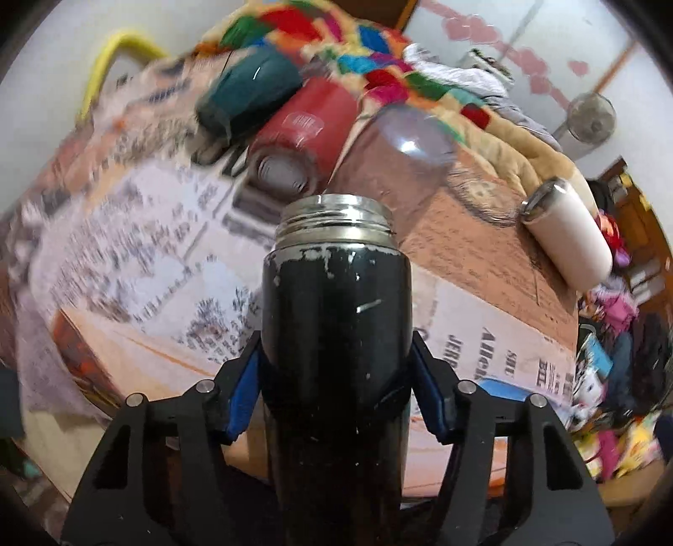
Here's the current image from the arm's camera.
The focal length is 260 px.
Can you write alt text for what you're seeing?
A robot gripper holds a scuffed black flask above a printed cloth scattered with colourful containers, with a cluttered room behind.

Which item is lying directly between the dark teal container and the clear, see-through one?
A red container is lying between them.

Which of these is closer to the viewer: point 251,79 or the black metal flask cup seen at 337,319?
the black metal flask cup seen at 337,319

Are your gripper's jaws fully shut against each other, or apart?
Apart, around a black flask

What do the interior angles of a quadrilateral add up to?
The interior angles of a quadrilateral add up to 360 degrees.

